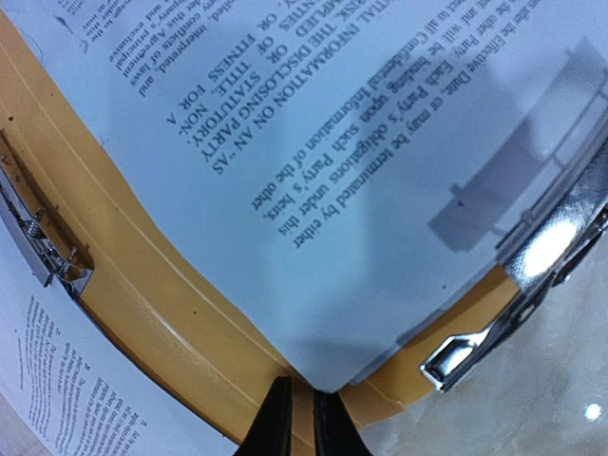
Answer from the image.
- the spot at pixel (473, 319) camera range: 7 cm
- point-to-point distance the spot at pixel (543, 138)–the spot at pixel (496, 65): 2 cm
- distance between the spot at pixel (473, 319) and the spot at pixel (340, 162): 5 cm
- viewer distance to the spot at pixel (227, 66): 7 cm
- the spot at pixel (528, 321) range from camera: 7 cm
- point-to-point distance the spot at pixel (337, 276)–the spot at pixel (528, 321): 6 cm
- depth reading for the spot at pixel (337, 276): 8 cm
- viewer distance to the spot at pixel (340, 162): 7 cm
